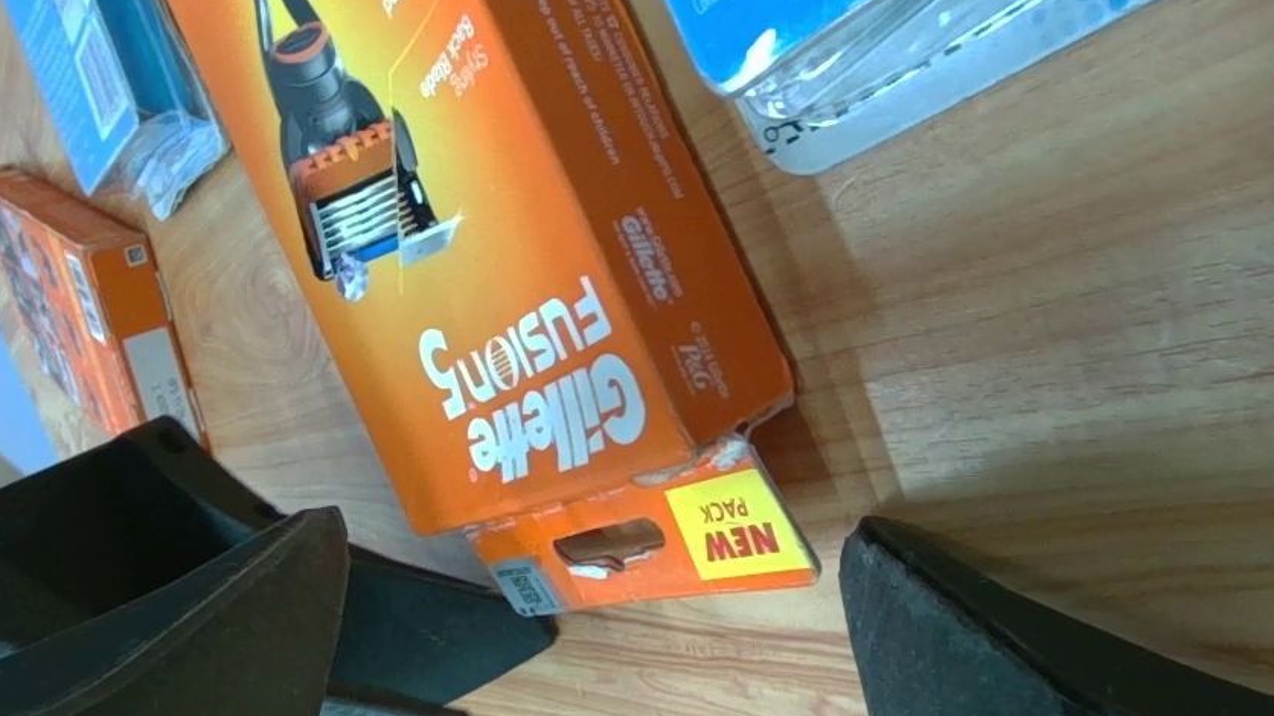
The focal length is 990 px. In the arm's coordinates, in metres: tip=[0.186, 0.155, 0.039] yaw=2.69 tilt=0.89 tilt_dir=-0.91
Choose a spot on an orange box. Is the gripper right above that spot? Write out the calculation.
Orange box: at (81, 268)
Spot straight below the gripper: (671, 487)
Error right in the image ~ -0.287 m
Error up in the image ~ -0.043 m, after correcting for the viewing angle (in raw pixels, the point is above the landing spot)
Image right, in the arm's axes = (cos(yaw), sin(yaw)) = (cos(2.69), sin(2.69)) = (-0.900, 0.436)
Image up, in the arm's axes = (-sin(yaw), cos(yaw)) = (-0.436, -0.900)
Move = error right * image right + error up * image up = -0.287 * (-0.900, 0.436) + (-0.043) * (-0.436, -0.900) = (0.277, -0.086) m
New position = tip + move = (0.186, 0.155) + (0.277, -0.086) = (0.463, 0.069) m
Distance to move = sqrt(0.277**2 + (-0.086)**2) = 0.290 m
Lined up (within 0.02 m)? 0.290 >= 0.02, so no
